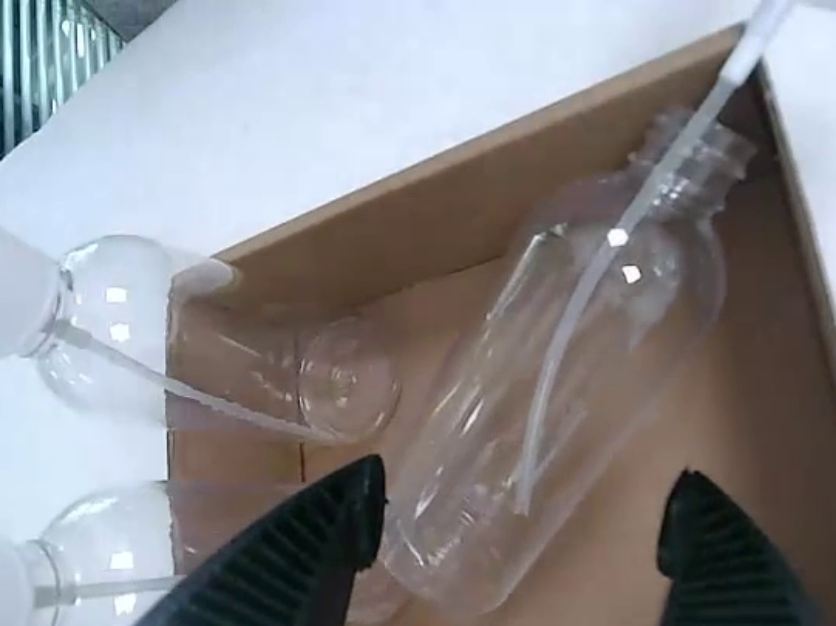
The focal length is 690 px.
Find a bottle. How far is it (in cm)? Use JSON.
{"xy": [129, 328], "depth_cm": 14.7}
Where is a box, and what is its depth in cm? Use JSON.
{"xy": [757, 413], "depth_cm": 16.3}
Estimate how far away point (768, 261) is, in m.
0.168
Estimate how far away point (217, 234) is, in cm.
28.3
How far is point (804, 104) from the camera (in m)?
0.170
